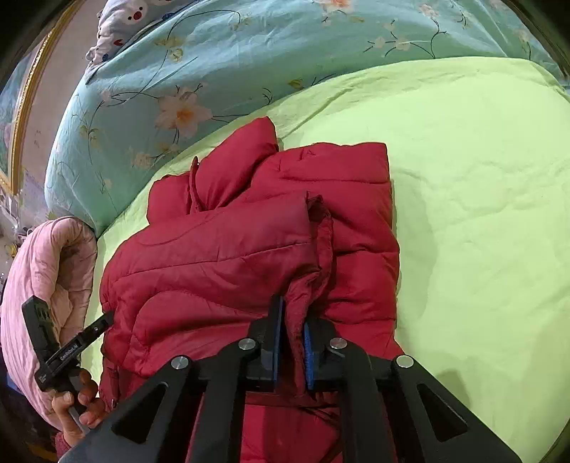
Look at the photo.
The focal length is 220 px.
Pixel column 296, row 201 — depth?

Somewhere near 121 millimeters.

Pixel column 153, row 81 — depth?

Somewhere near 234 millimeters.

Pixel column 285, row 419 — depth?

Somewhere near 99 millimeters.

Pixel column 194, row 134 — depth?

Somewhere near 345 millimeters.

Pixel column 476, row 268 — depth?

Somewhere near 113 millimeters.

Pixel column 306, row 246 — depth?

Somewhere near 113 millimeters.

